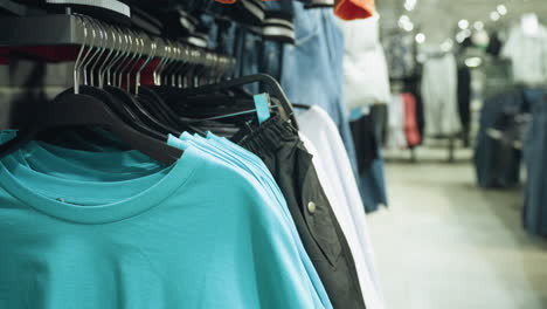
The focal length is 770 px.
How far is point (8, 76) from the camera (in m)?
2.968
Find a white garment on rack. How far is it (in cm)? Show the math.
Pixel: (364, 63)
Edges: (361, 20), (367, 103)
Size in the image = sqrt((367 - 361)^2 + (103 - 20)^2) = 83 px
Real size: about 47.0 cm
Depth = focal length * real size / size in the image = 770 * 47.0 / 83 = 436.0 cm
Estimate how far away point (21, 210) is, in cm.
252.4
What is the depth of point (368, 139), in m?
5.467
